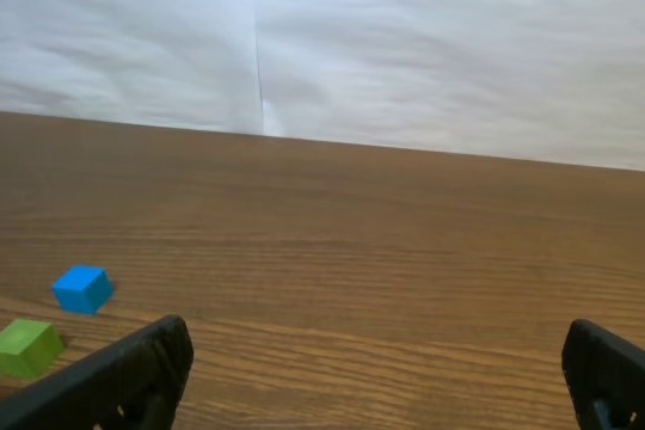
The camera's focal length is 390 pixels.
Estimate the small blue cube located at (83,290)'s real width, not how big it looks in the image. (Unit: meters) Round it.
about 0.04 m
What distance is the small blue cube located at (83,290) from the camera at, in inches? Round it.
about 12 in
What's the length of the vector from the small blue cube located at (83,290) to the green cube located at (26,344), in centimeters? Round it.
about 5 cm
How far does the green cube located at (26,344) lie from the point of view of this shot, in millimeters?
about 255 mm
